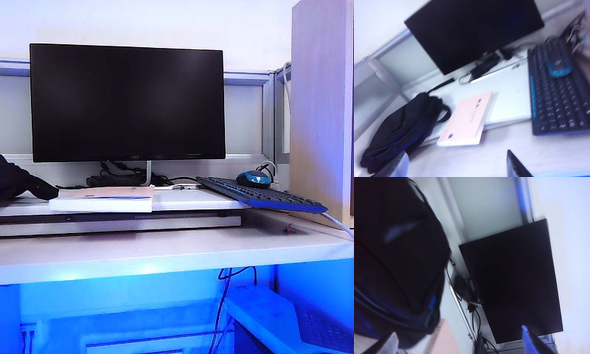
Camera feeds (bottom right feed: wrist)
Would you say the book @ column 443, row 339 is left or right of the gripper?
left
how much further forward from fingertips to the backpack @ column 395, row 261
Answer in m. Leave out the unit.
0.178
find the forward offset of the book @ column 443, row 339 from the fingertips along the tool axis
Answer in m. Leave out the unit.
0.243
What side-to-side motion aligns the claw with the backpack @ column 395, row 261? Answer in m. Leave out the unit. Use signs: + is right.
-0.124
